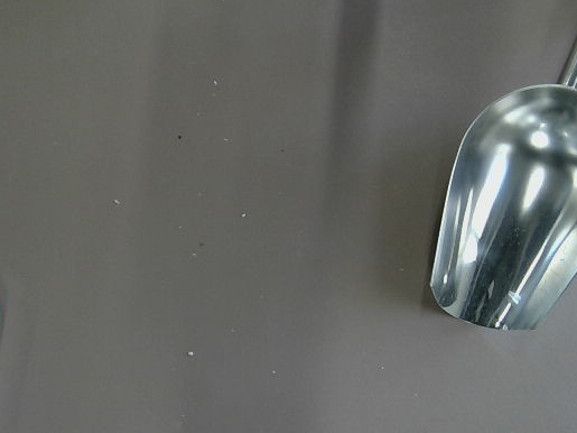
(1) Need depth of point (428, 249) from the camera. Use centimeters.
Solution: 32.9 cm
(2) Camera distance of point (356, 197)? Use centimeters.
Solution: 33.7 cm
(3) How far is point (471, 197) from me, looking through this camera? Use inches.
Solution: 11.9 in
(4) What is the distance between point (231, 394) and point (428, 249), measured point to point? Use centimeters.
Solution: 15.8 cm
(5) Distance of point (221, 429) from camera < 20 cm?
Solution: No
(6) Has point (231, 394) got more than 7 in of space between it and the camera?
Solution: Yes
